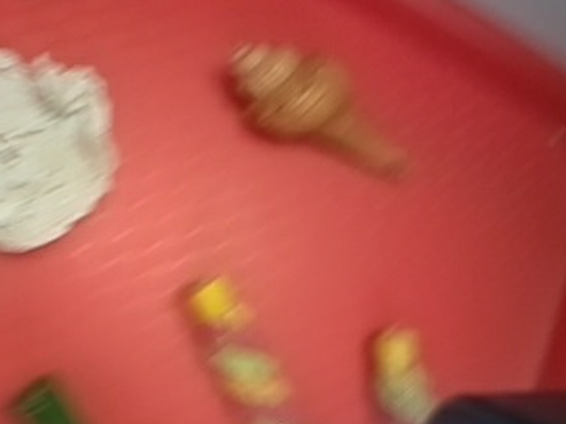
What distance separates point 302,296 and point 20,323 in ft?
0.340

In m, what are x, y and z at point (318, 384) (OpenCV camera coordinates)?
(0.014, 0.065, 0.244)

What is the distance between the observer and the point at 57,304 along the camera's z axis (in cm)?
21.4

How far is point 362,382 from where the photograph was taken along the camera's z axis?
25.0 cm

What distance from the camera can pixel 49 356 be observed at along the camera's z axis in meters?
0.211

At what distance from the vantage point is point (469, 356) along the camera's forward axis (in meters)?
0.267

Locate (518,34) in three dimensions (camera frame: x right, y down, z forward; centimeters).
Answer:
(9.5, -7.1, 27.2)

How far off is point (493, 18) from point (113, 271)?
0.588 feet

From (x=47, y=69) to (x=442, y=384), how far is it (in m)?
0.193

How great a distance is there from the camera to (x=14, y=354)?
0.207m

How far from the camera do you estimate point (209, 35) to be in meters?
0.245

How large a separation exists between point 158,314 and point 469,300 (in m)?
0.127

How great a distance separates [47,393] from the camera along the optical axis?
0.631 feet

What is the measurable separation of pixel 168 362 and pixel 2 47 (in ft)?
0.417

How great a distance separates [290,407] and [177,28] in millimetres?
145

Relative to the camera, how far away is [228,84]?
0.245 meters

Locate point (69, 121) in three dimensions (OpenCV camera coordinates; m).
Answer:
(-0.074, -0.032, 0.217)

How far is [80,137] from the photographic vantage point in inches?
8.57
